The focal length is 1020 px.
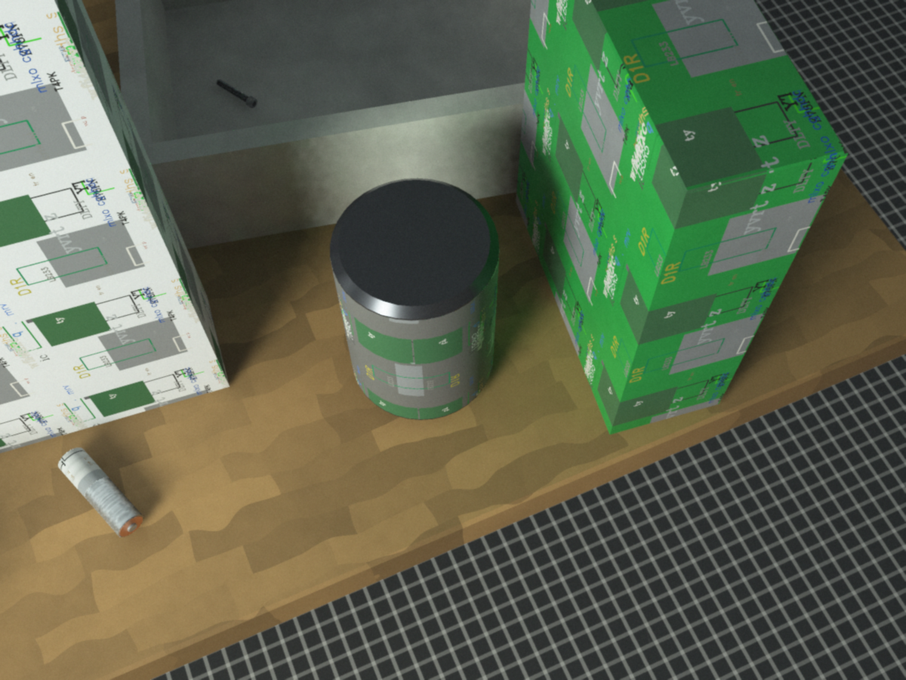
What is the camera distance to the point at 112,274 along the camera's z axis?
1.380 ft

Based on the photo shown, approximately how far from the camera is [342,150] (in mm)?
527

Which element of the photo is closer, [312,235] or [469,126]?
[469,126]

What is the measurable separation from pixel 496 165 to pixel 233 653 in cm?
103.1

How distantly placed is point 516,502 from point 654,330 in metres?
0.125

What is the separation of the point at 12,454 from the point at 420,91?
311mm

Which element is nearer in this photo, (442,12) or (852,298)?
(852,298)

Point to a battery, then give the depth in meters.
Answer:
(100, 492), 0.488 meters

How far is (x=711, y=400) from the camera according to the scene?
1.689 feet

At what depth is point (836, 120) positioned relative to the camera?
1.834 meters

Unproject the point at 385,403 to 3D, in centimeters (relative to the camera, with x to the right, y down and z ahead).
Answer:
(-3.4, 3.2, 50.9)

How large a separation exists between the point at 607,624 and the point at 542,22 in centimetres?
111.1

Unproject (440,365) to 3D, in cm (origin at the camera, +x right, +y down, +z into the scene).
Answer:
(-0.6, 1.2, 46.7)

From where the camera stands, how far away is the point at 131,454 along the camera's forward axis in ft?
1.683

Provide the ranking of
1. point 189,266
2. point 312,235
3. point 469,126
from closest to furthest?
1. point 189,266
2. point 469,126
3. point 312,235

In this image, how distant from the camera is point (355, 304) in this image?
0.435 meters

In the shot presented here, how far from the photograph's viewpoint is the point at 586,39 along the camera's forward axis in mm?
397

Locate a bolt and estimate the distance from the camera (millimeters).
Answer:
(235,92), 618 millimeters

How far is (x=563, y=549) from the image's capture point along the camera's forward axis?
1458 mm
